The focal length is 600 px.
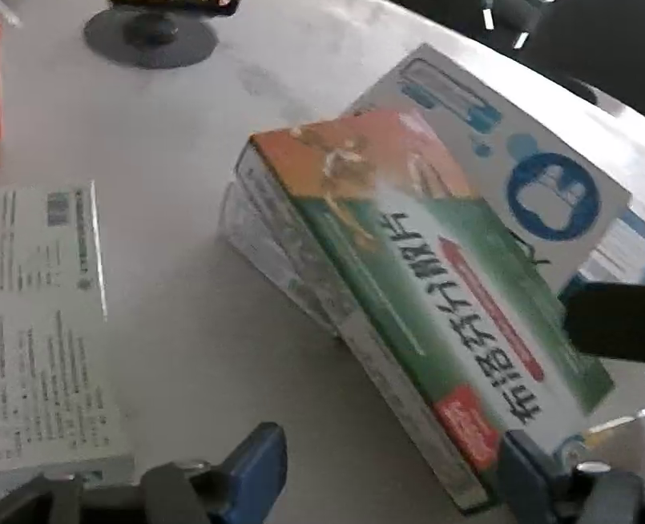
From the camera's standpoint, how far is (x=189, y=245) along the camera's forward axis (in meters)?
0.24

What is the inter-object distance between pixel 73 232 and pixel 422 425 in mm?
134

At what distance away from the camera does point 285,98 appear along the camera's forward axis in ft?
1.12

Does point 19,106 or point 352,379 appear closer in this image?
point 352,379

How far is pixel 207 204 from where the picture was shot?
0.26 metres

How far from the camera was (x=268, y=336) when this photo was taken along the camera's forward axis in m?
0.22

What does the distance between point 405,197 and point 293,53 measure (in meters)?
0.22

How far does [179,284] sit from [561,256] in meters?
0.16

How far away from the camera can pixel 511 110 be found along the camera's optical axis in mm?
267

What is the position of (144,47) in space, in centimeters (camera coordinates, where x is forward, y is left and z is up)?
(33.5, 10.9, 12.9)

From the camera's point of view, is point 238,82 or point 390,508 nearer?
point 390,508

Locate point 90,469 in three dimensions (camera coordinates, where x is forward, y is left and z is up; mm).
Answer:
(150, 66, -56)

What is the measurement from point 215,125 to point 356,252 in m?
0.15

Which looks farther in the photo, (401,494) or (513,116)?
(513,116)

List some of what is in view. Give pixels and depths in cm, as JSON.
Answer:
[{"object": "green box", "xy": [429, 284], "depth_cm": 18.8}, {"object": "stand", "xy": [149, 42], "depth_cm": 34.1}]

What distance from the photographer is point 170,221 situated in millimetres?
246

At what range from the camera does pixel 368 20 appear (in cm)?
46.4

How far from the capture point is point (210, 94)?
321 mm
